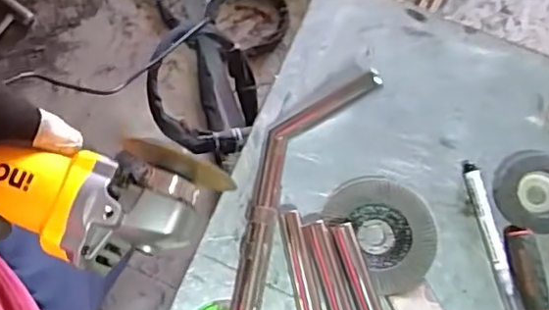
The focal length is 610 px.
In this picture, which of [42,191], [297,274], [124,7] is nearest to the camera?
[42,191]

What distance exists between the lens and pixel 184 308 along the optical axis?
500 mm

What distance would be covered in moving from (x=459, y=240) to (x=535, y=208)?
71 millimetres

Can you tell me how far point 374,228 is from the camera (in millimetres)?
528

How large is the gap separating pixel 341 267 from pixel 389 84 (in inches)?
6.79

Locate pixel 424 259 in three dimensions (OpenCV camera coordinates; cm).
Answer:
(12.2, 8.6, 51.7)

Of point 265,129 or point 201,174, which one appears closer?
point 201,174

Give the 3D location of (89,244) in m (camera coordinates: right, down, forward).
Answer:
(-0.116, 0.056, 0.366)

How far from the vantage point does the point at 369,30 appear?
1.898 ft

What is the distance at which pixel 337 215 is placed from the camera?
0.531m

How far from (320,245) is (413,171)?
10.9cm

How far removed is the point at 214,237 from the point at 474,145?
0.241 m

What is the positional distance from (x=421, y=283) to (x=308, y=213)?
0.356 ft

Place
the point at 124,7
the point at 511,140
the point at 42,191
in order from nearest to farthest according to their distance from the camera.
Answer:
the point at 42,191
the point at 511,140
the point at 124,7

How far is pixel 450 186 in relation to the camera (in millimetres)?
549

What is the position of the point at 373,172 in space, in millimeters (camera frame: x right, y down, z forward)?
(84, 16, 547)

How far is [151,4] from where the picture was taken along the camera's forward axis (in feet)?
4.971

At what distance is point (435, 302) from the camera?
517mm

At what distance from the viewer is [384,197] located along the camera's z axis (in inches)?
20.76

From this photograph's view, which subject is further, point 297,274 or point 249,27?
point 249,27

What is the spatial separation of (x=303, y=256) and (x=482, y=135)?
192mm

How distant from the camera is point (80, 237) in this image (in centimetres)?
36.2

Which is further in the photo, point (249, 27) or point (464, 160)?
point (249, 27)
